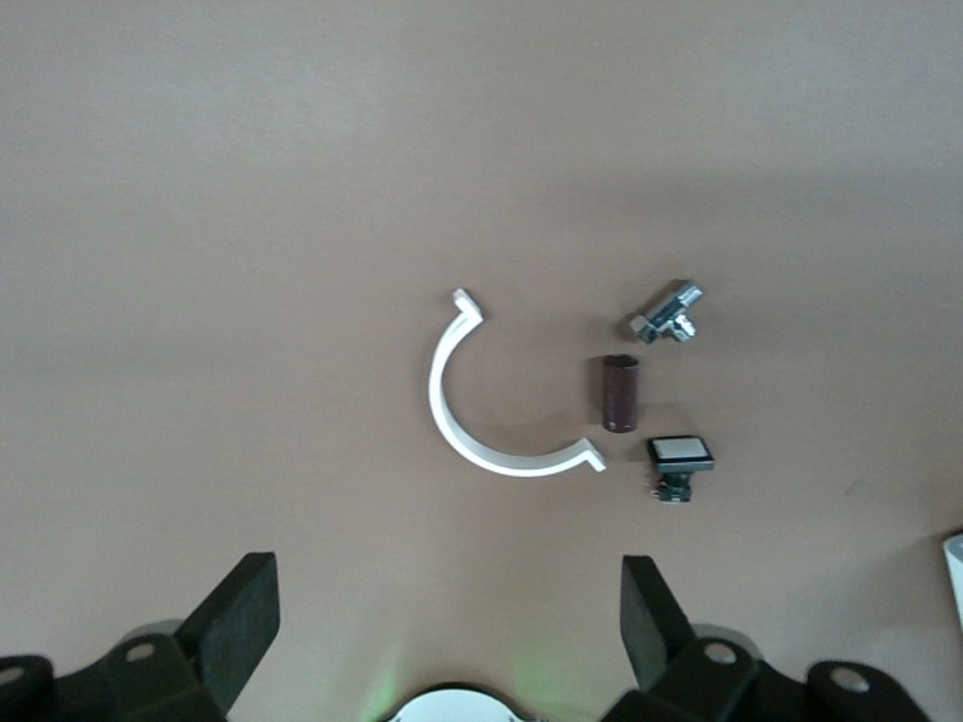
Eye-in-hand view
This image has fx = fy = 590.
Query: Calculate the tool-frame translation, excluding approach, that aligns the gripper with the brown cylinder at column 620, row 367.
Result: 11.9 centimetres to the right, 3.5 centimetres up
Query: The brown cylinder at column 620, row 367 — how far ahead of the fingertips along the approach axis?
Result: approx. 31.3 centimetres
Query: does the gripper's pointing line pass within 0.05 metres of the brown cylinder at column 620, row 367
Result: no
